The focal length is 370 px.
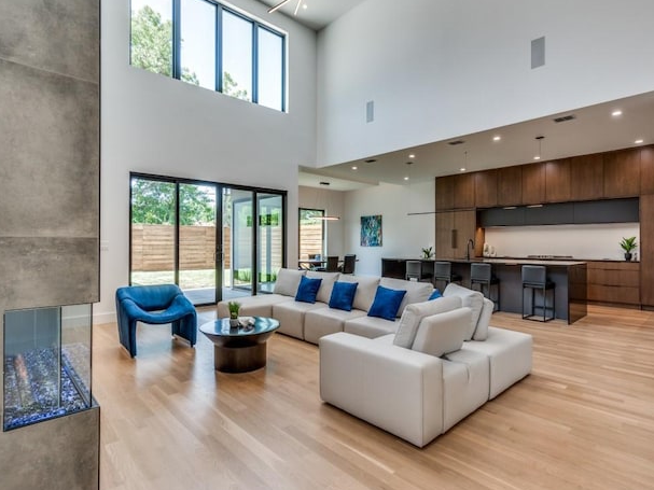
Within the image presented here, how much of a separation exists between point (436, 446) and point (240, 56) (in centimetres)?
811

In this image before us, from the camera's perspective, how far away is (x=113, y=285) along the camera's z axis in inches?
245

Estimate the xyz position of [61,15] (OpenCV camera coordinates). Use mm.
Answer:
(-1256, -1089, 1769)

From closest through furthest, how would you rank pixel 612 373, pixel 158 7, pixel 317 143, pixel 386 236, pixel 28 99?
1. pixel 28 99
2. pixel 612 373
3. pixel 158 7
4. pixel 317 143
5. pixel 386 236

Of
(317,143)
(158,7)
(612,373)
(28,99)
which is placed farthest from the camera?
(317,143)

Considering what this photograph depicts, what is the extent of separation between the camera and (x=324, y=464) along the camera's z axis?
2220mm

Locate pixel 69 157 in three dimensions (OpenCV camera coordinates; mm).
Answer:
(-1249, -424, 1809)

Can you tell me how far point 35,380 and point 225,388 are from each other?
1.79 metres

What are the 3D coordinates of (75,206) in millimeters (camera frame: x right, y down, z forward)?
(-1229, -190, 1825)

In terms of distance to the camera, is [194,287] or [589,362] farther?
[194,287]

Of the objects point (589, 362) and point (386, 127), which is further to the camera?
point (386, 127)

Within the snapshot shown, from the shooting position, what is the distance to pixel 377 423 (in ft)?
8.54

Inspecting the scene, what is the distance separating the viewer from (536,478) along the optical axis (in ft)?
6.80

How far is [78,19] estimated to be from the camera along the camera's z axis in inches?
71.3

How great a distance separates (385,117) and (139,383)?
245 inches

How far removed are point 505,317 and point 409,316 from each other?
4.54m

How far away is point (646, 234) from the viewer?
270 inches

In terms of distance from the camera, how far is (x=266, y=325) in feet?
13.0

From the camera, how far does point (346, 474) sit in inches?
83.6

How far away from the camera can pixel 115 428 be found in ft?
8.81

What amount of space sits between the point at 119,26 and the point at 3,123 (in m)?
5.87

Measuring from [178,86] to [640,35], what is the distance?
23.2ft

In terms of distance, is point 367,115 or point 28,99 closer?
point 28,99
